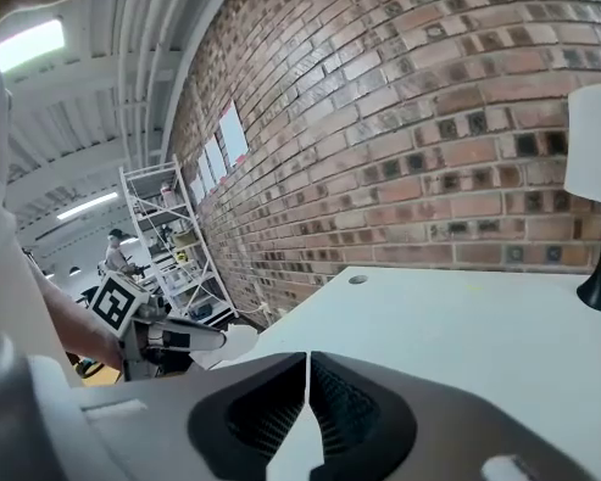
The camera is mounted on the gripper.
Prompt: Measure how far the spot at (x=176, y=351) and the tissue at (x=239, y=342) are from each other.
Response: about 0.097 m

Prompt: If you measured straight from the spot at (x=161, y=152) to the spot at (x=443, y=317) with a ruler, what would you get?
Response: about 3.865 m

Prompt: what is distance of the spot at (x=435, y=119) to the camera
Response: about 0.338 m

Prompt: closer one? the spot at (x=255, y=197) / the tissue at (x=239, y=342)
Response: the tissue at (x=239, y=342)

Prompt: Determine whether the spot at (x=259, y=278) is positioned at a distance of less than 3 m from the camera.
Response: yes

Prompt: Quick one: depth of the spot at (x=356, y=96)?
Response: about 0.449 m

